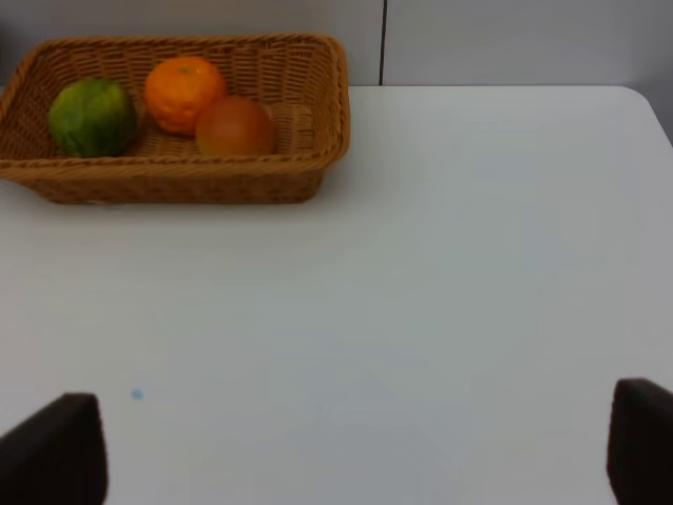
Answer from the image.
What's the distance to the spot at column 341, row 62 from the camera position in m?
0.566
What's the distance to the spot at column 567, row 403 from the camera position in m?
0.411
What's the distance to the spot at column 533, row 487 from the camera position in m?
0.375
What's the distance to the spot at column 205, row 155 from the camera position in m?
0.531
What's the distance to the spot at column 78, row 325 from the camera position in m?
0.453
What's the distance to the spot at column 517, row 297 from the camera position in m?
0.470
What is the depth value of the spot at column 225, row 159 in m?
0.481
